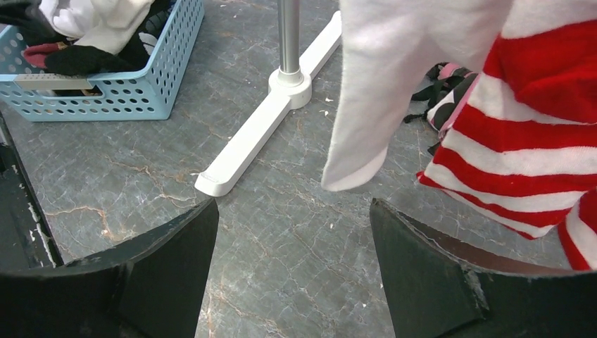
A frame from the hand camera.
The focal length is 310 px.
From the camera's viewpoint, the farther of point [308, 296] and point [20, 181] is point [20, 181].
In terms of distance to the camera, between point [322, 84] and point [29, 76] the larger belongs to point [322, 84].
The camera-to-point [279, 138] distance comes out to 37.8 cm.
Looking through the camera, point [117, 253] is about 8.1 cm away.
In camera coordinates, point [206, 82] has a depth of 44.1 cm.
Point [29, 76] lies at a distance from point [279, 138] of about 28.1 cm.
